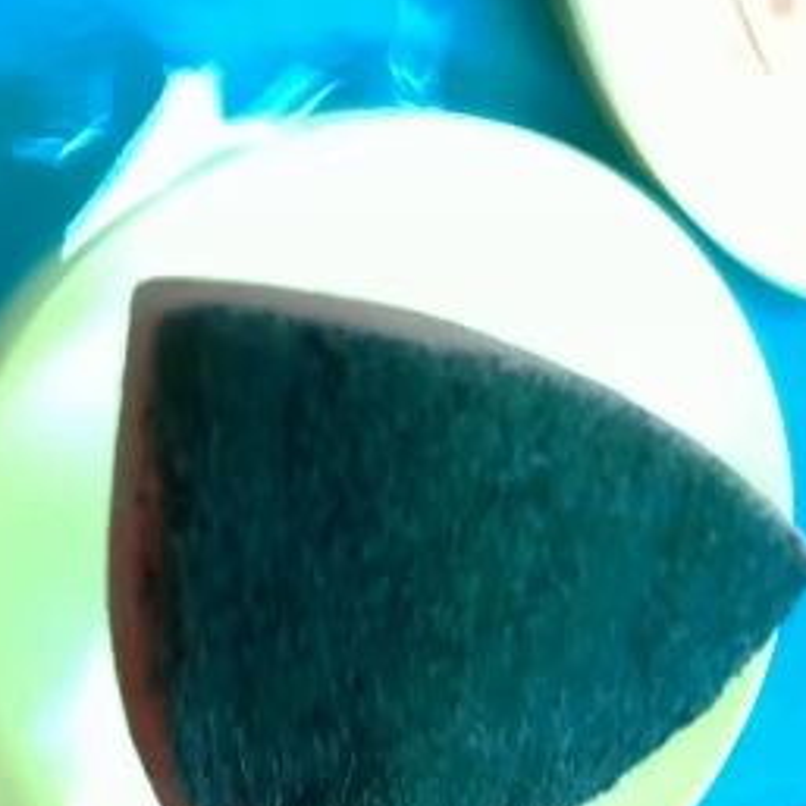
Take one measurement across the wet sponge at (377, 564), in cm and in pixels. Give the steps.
Real span ~ 3.7 cm
Opposite edges: (172, 756), (576, 380)
Apparent span = sqrt((576 - 172)**2 + (756 - 380)**2) = 552 px
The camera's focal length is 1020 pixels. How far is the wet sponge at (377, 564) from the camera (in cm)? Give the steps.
Depth = focal length * real span / apparent span = 1020 * 3.7 / 552 = 6.8 cm
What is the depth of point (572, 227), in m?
0.198
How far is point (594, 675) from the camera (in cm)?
7.0
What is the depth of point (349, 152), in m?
0.178
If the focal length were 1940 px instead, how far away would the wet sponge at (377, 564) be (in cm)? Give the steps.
Depth = focal length * real span / apparent span = 1940 * 3.7 / 552 = 13.0 cm
